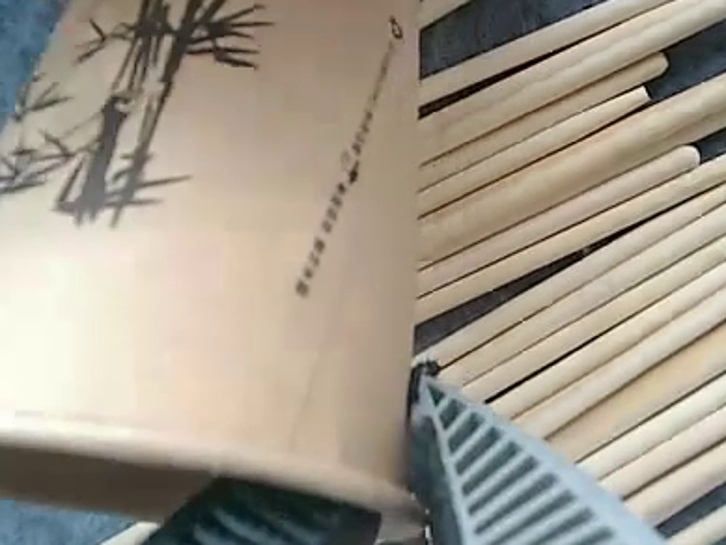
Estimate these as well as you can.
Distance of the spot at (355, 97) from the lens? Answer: 12.0 centimeters
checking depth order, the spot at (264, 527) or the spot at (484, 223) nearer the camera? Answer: the spot at (264, 527)
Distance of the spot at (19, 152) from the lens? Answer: 11.2 centimeters
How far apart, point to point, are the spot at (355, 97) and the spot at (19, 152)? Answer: 4.4 centimeters
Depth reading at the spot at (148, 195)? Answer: 10.2 centimeters
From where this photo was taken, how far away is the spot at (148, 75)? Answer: 11.1 centimeters
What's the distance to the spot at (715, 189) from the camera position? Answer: 18.0 centimeters
